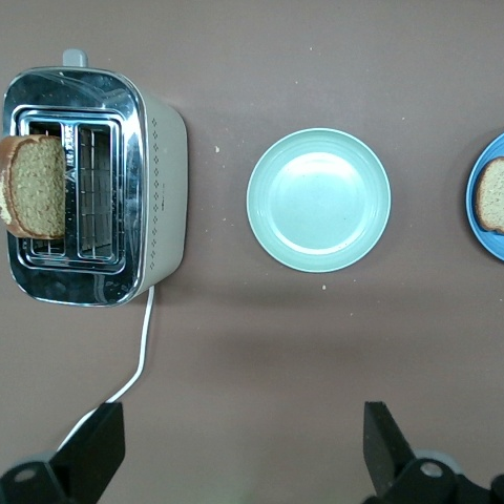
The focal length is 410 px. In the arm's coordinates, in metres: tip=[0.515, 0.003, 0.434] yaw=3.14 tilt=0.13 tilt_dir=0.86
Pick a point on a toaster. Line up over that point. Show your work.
Toaster: pixel (122, 135)
Where the gripper would land: (288, 244)
Offset right in the picture ≈ -0.160 m
Offset up in the picture ≈ 0.139 m
Picture right, in the arm's axes = (cos(yaw), sin(yaw)) = (cos(3.14), sin(3.14)) = (-1.000, 0.002)
Picture up, in the arm's axes = (-sin(yaw), cos(yaw)) = (-0.002, -1.000)
Move = offset right × picture right + offset up × picture up = -0.160 × (-1.000, 0.002) + 0.139 × (-0.002, -1.000) = (0.160, -0.139) m
Target = tip + move = (0.515, 0.003) + (0.160, -0.139) = (0.675, -0.136) m
Distance to move = √(0.160² + (-0.139)²) = 0.212 m
Lined up before the move (within 0.02 m)? 0.212 ≥ 0.02, so no
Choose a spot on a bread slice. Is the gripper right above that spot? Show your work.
Bread slice: pixel (28, 172)
Where the gripper would land: (288, 244)
Offset right in the picture ≈ -0.245 m
Offset up in the picture ≈ 0.104 m
Picture right, in the arm's axes = (cos(yaw), sin(yaw)) = (cos(3.14), sin(3.14)) = (-1.000, 0.002)
Picture up, in the arm's axes = (-sin(yaw), cos(yaw)) = (-0.002, -1.000)
Move = offset right × picture right + offset up × picture up = -0.245 × (-1.000, 0.002) + 0.104 × (-0.002, -1.000) = (0.245, -0.104) m
Target = tip + move = (0.515, 0.003) + (0.245, -0.104) = (0.760, -0.101) m
Distance to move = √(0.245² + (-0.104)²) = 0.266 m
Lined up (within 0.02 m)? 0.266 ≥ 0.02, so no
